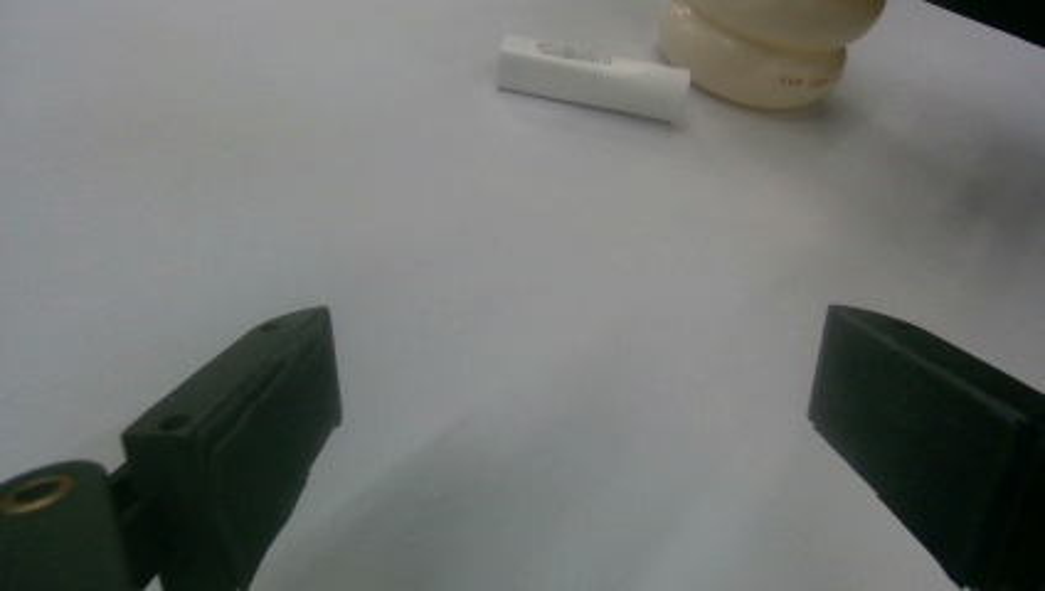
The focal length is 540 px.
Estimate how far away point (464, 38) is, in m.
0.284
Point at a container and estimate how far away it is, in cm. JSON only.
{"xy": [772, 48], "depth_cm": 25.8}
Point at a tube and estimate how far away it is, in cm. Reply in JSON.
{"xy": [592, 77], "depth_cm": 24.5}
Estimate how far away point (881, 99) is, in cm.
32.5
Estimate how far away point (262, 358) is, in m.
0.073
